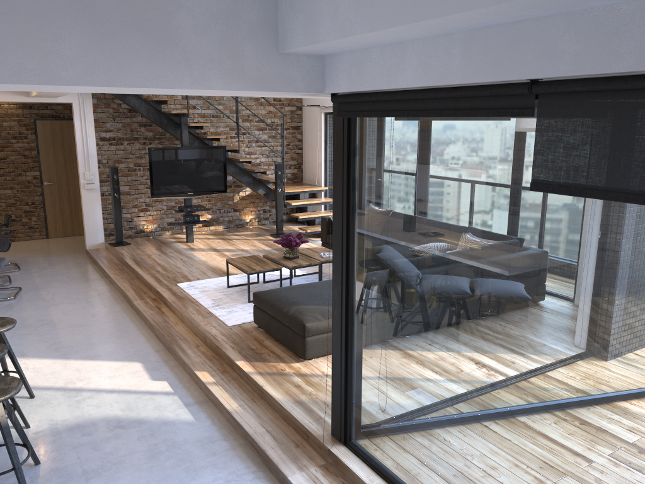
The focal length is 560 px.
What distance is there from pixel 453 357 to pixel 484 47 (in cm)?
131

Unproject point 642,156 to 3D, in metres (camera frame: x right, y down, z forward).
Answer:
(0.92, -0.27, 1.60)

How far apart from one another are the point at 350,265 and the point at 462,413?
1.01 m

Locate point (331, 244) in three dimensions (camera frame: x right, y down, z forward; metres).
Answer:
(0.12, -0.08, 7.78)

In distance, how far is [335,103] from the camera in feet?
9.89

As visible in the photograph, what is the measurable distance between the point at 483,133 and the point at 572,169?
498 mm

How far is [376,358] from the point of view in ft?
9.96

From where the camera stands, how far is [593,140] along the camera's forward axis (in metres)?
1.72

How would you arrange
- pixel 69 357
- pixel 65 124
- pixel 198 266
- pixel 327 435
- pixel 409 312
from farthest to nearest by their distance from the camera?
1. pixel 65 124
2. pixel 198 266
3. pixel 69 357
4. pixel 327 435
5. pixel 409 312

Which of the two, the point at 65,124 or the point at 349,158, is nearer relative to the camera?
the point at 349,158

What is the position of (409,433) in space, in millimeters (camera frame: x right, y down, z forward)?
(447, 939, 2864)

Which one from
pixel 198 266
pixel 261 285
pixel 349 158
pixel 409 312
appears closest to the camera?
pixel 409 312

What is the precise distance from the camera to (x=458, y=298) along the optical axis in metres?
2.45

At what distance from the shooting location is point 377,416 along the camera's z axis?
310 centimetres

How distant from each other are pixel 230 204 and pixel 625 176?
8.74m

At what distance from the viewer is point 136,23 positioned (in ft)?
7.68

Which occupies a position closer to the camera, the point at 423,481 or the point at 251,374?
the point at 423,481

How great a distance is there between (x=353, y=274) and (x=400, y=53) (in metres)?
1.25

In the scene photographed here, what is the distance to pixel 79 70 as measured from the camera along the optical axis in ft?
7.42

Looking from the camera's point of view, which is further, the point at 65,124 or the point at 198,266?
the point at 65,124

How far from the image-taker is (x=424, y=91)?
228cm

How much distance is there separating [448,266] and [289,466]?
1.67m

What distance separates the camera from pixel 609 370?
187 centimetres
